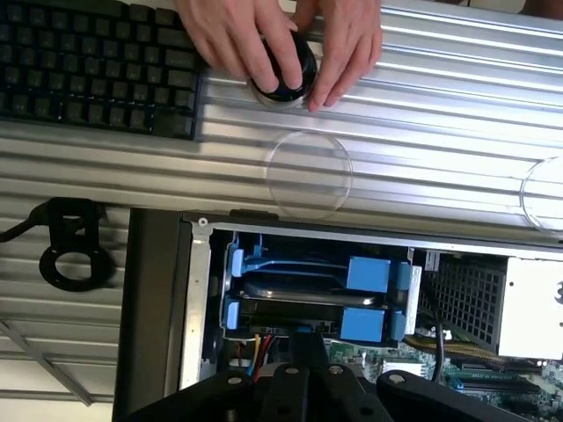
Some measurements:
The distance of the disk at pixel 303,291 from pixel 532,352 is about 151 millimeters.
From the camera's viewpoint, the closer of pixel 39,23 and pixel 532,352 is pixel 532,352.
Between the disk at pixel 303,291 and pixel 514,407, the object deeper in the scene is pixel 514,407.
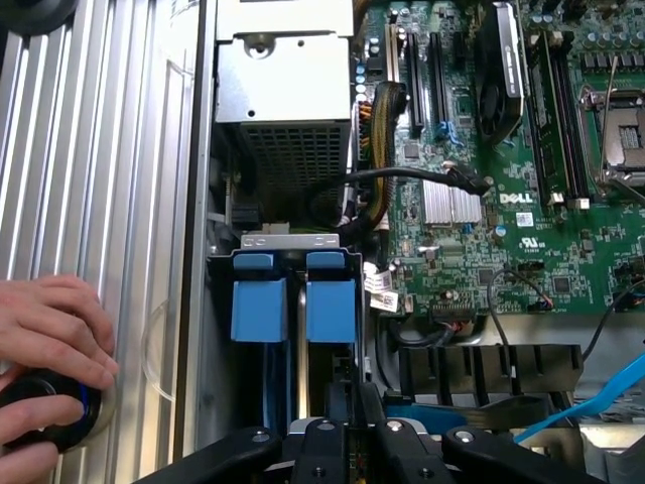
The distance of pixel 26,86 from the disk at pixel 332,304 is about 407 millimeters.
From the camera's viewpoint, the closer of pixel 430,96 and the disk at pixel 332,304 is the disk at pixel 332,304.
Between pixel 244,100 and pixel 178,291, the object deeper in the scene is pixel 178,291.
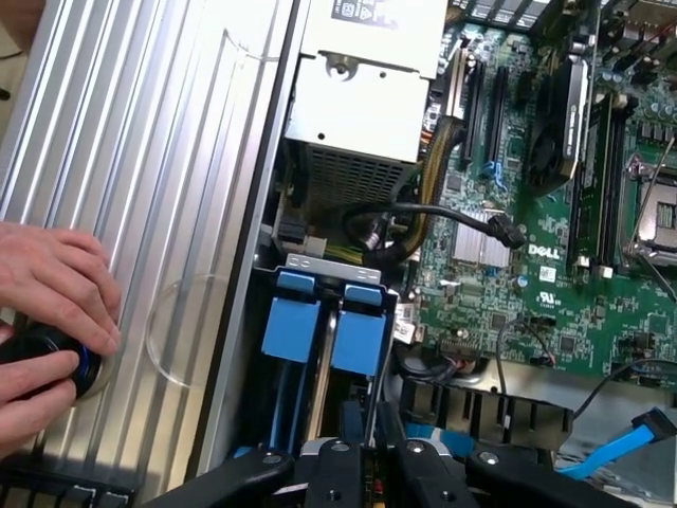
The distance of pixel 498,183 from the knob at pixel 47,341 is about 355 millimeters.
From the camera's viewpoint, the closer of the knob at pixel 47,341 and pixel 634,210 is the knob at pixel 47,341.
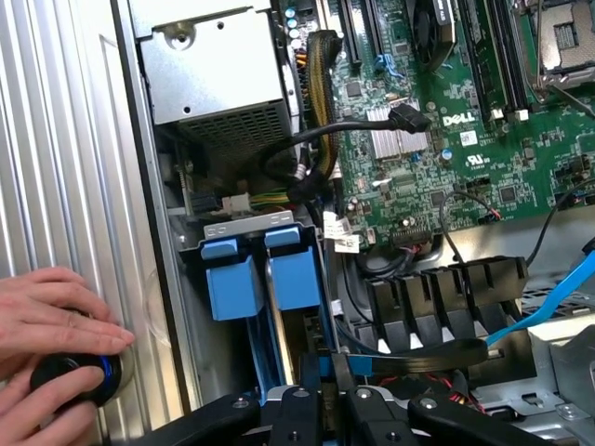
The distance of the circuit board at pixel 446,158 from pixel 462,219 is about 54 millimeters.
From the camera's viewpoint, the closer of the circuit board at pixel 446,158 and the ribbed panel at pixel 56,140 is the circuit board.
